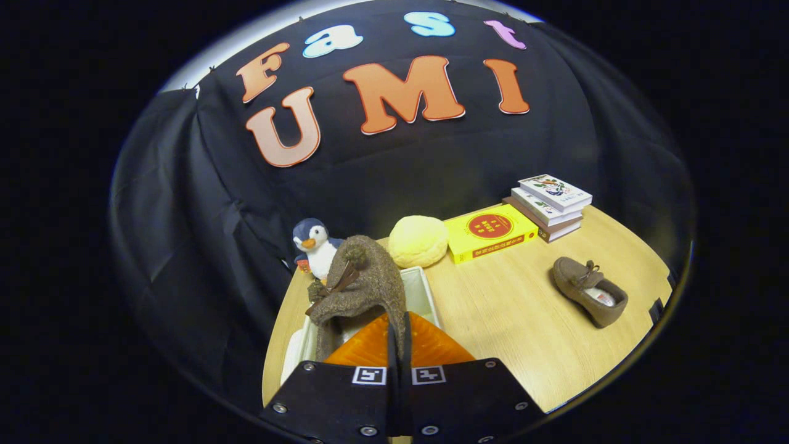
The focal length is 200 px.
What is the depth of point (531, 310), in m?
0.302
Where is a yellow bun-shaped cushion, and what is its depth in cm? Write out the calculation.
Position in the image: (420, 233)
Edges: (388, 241), (447, 241)
Span in the image = 447 - 388 = 59 px
Real span ≈ 14.7 cm
Depth = focal length · real span / span in the image = 200 · 14.7 / 59 = 49.8 cm
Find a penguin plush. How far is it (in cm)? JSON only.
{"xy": [318, 245], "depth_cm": 52.8}
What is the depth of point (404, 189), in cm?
71.1
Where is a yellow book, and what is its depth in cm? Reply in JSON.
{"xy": [489, 230], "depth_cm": 52.7}
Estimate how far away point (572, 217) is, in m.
0.436
